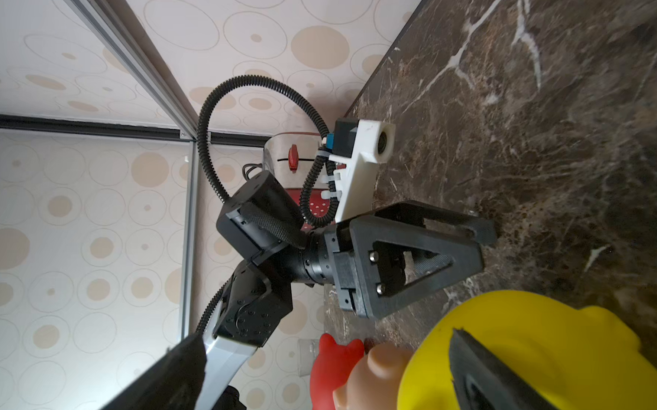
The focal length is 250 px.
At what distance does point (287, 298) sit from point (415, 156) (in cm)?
21.8

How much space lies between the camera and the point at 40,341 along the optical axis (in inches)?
26.73

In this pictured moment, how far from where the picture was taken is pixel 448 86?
0.26m

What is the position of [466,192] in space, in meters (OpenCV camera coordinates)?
(0.127, -0.011, 0.230)

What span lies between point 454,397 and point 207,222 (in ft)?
2.74

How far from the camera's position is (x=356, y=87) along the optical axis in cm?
55.8

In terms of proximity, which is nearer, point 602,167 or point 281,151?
point 602,167

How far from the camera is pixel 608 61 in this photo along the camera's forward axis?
13.5cm

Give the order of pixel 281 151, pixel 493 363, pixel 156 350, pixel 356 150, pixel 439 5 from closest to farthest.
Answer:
pixel 493 363
pixel 356 150
pixel 439 5
pixel 281 151
pixel 156 350

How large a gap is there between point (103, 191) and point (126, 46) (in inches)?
21.31

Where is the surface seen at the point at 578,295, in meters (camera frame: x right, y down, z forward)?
(0.145, 0.049, 0.146)

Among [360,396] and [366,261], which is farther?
[360,396]

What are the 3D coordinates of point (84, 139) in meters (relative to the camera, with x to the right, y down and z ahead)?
(-0.734, -0.183, 0.740)

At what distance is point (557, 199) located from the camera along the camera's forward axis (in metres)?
0.16

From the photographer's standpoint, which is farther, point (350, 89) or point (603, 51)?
point (350, 89)

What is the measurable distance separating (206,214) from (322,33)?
0.63 meters

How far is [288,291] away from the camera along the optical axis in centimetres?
27.0

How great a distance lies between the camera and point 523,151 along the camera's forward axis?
0.588 ft

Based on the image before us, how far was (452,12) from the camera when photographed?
0.25 m

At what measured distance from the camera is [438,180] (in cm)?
26.8

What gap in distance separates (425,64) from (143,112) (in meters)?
0.73

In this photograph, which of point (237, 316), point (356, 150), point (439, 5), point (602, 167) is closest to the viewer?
point (602, 167)

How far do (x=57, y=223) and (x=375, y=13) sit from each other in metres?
0.96
